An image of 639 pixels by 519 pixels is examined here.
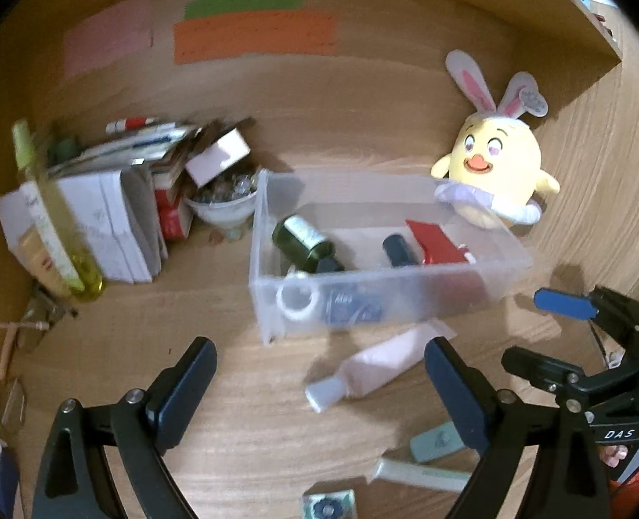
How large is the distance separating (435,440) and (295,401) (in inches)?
4.29

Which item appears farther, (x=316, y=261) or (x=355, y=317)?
(x=316, y=261)

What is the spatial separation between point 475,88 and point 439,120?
86 millimetres

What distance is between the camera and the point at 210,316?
0.236 metres

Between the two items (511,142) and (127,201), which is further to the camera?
(511,142)

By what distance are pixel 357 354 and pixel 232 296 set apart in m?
0.134

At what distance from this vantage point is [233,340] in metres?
0.219

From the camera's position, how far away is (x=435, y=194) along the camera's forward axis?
1.077 ft

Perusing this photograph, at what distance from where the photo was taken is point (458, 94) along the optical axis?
334 mm

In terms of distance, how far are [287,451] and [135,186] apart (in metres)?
0.262

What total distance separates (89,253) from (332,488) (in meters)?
0.327

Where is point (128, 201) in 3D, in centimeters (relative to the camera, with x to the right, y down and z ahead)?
(-17.4, -5.4, 19.7)

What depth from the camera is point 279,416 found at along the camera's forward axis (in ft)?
0.568

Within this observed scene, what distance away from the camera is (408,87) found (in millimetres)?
323

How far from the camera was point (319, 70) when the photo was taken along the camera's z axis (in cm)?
29.2

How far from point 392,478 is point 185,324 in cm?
21.5

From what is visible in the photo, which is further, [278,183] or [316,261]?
[278,183]

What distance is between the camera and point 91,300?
0.749ft

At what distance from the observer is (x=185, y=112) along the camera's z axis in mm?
288

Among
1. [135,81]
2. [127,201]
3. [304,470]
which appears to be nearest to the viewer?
[304,470]

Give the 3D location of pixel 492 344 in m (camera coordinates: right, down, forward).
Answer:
(0.172, 0.084, 0.220)

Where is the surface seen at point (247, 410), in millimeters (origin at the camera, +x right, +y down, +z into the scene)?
(-54, 112, 174)

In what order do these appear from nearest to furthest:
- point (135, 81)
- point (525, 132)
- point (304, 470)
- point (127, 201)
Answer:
1. point (304, 470)
2. point (127, 201)
3. point (135, 81)
4. point (525, 132)
